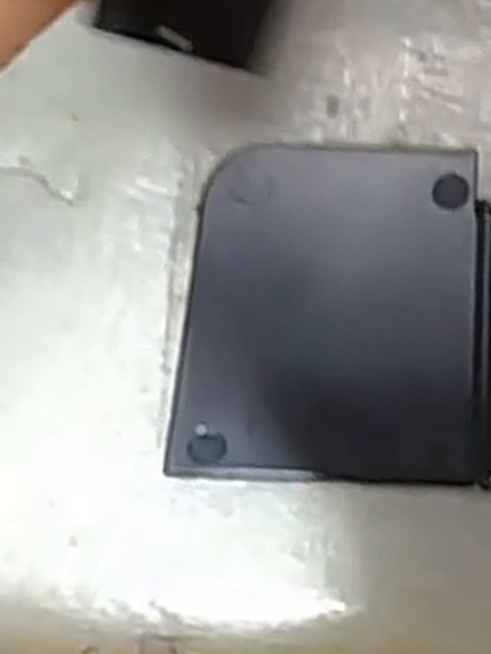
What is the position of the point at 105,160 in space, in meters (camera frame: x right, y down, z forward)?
(-0.033, -0.039, 0.281)

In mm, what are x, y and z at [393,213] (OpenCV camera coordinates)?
(32, -24, 253)

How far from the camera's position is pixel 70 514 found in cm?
28.1

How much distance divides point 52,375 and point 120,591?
0.164ft

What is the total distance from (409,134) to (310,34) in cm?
3.4

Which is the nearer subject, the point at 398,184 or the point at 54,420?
the point at 398,184

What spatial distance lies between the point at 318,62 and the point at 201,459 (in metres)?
0.10

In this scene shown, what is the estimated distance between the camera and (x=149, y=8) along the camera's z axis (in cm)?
23.2

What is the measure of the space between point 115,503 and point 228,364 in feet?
0.15

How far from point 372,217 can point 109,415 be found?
7.6 centimetres

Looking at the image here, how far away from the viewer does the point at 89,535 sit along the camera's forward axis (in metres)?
0.28

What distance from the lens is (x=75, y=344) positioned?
281mm

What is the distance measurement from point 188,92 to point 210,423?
7.7 cm

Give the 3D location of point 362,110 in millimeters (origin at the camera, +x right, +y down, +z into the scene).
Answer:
(27, -51, 275)

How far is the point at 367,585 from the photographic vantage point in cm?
27.5

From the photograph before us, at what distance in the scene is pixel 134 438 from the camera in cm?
28.1

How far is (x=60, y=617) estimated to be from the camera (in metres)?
0.28

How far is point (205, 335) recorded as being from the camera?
259mm

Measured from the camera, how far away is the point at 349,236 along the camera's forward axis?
0.26m
